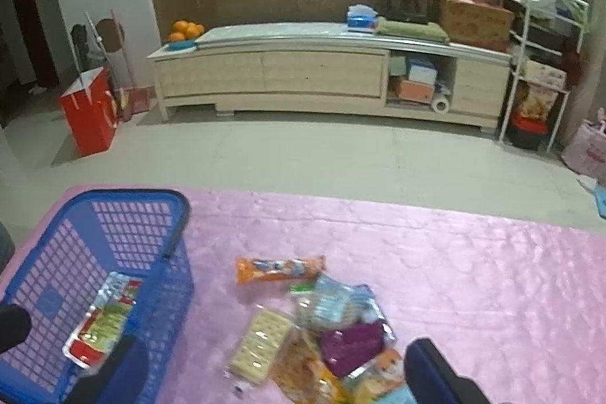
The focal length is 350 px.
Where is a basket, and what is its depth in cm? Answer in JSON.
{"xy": [57, 374], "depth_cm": 34.6}
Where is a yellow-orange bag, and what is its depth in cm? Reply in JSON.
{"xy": [312, 385], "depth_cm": 31.2}
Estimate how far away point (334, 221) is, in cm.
50.2
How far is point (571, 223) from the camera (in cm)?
103.6
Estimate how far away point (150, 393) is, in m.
0.32
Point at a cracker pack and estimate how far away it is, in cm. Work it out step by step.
Position in the image: (261, 348)
Opposite edges: (242, 336), (277, 355)
Span in pixels = sqrt((277 - 242)^2 + (355 - 336)^2) = 40 px
Real span ≈ 4.3 cm
Distance = focal length * real span / span in pixels = 350 * 4.3 / 40 = 37.6 cm
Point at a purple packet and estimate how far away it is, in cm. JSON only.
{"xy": [355, 342], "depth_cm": 32.9}
